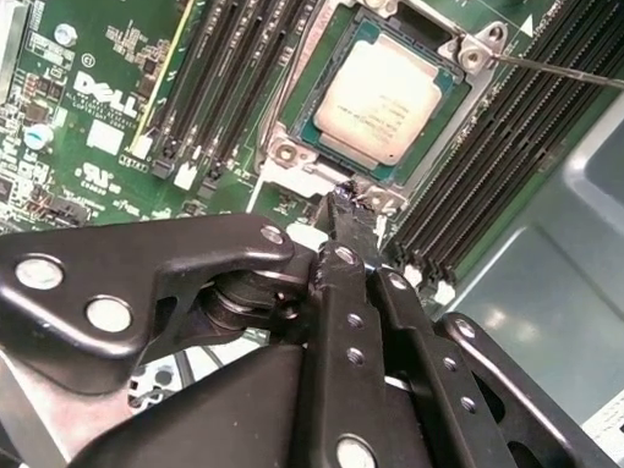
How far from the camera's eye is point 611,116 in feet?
0.700

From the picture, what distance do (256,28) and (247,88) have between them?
0.023 metres

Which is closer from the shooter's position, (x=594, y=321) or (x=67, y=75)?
(x=594, y=321)

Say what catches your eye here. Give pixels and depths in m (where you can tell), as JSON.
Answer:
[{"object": "cpu", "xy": [387, 95], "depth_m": 0.198}, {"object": "thin locking lever", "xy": [565, 71]}]

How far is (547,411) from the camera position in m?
0.102

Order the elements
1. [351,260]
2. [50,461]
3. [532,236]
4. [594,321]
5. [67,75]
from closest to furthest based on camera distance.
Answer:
[50,461] → [351,260] → [594,321] → [67,75] → [532,236]

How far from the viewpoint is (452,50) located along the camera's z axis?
0.644 feet

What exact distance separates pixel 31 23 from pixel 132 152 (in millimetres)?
61

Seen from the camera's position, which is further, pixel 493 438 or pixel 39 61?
pixel 39 61

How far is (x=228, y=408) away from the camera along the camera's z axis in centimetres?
6.8

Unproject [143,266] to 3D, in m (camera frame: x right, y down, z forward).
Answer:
(-0.028, 0.006, 0.081)

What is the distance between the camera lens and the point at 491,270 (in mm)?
240

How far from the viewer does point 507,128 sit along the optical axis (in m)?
0.213

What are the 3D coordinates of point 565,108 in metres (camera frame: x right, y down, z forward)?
(0.110, -0.055, 0.211)

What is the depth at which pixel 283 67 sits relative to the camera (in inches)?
7.81

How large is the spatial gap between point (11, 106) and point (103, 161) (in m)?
0.041

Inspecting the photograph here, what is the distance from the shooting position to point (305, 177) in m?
0.213

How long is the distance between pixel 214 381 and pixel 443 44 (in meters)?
0.172
